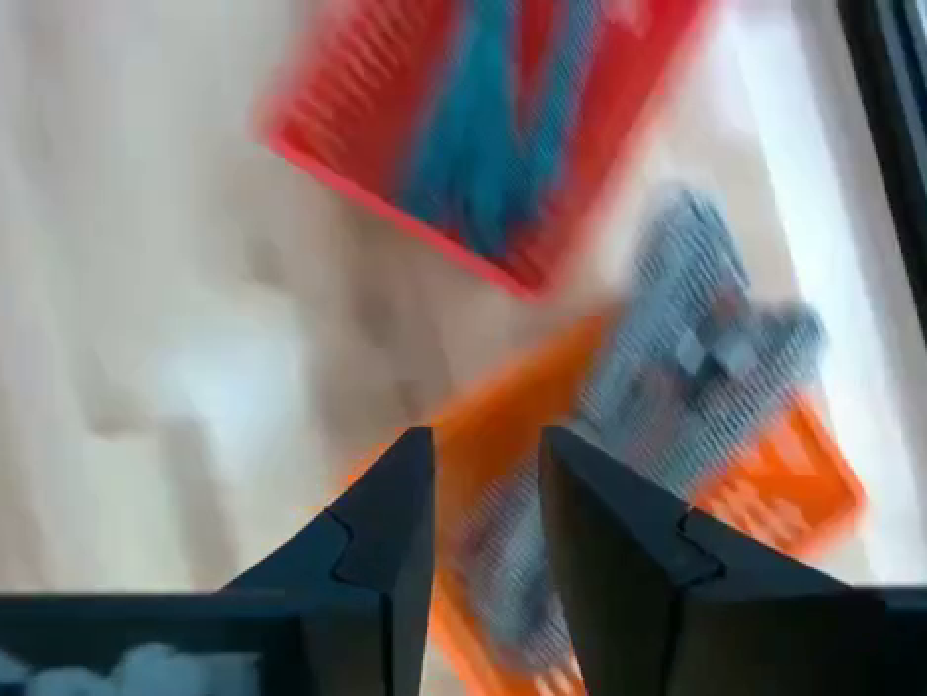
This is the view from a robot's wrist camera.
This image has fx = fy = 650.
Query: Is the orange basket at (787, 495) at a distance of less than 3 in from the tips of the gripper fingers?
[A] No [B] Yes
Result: A
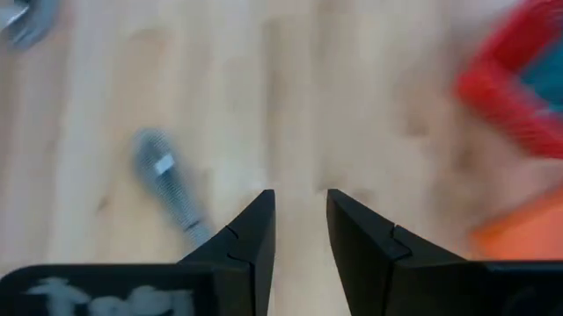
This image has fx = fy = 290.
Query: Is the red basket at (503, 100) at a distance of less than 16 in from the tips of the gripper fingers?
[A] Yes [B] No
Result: A
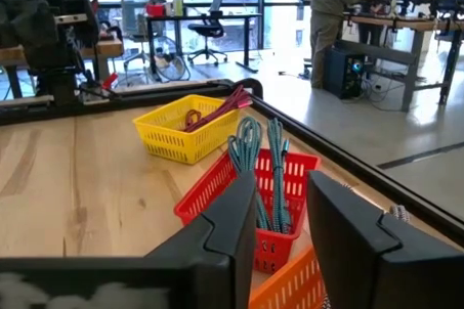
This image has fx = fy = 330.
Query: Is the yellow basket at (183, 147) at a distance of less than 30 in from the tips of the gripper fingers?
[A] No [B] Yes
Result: B
